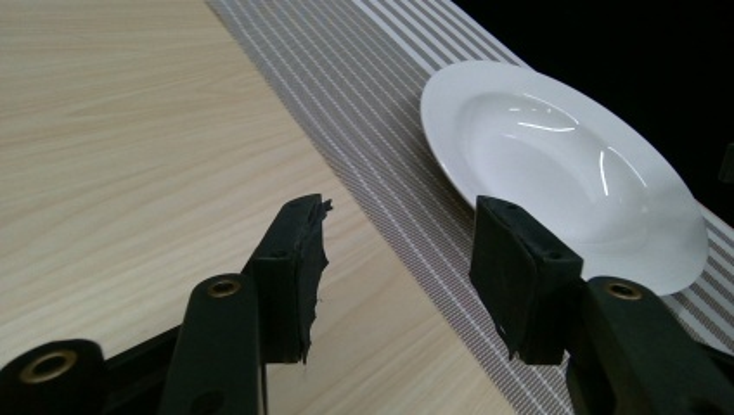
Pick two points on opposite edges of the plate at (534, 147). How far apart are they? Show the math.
Actual span ≈ 21.1 cm
Edges: (429, 84), (703, 264)
Span in the image = √((703 - 429)² + (264 - 84)²) = 328 px
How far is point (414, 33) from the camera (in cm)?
39.1
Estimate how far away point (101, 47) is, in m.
0.25
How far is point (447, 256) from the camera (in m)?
0.22
